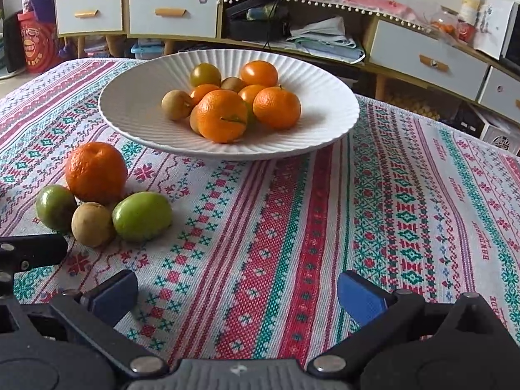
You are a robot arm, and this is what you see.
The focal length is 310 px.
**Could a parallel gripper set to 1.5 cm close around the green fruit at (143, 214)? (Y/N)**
N

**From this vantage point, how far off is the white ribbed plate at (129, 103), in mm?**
235 mm

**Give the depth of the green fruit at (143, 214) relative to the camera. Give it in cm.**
16.1 cm

